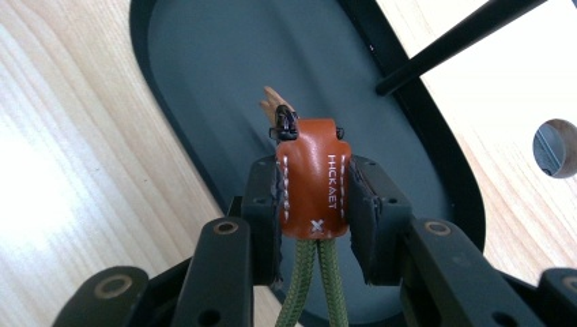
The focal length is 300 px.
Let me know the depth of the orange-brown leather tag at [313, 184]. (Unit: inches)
The depth is 3.7 in.
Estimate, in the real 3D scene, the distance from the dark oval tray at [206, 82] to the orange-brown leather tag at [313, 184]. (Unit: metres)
About 0.143 m.
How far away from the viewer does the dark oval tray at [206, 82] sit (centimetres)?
Roughly 20.6 cm.
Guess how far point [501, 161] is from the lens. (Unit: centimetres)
Depth: 23.3 cm.
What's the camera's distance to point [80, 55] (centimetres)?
I'd estimate 19.6 cm.
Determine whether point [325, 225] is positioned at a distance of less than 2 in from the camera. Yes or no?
No
